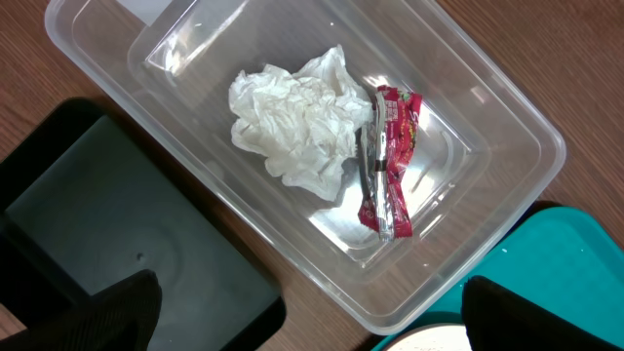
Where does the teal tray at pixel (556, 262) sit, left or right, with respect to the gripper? right
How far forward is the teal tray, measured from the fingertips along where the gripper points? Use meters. 0.182 meters
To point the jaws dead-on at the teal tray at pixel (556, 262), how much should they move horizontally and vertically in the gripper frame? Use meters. 0.251 meters to the right; 0.151 meters down
